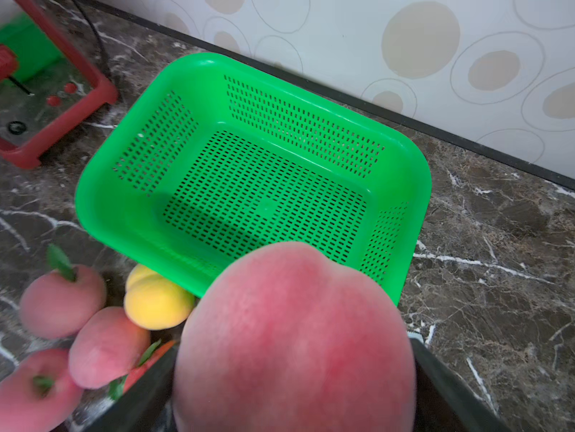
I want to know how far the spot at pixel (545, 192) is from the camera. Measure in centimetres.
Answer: 38.1 centimetres
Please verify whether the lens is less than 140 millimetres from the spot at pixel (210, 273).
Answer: No
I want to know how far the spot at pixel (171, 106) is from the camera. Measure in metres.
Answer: 0.335 metres
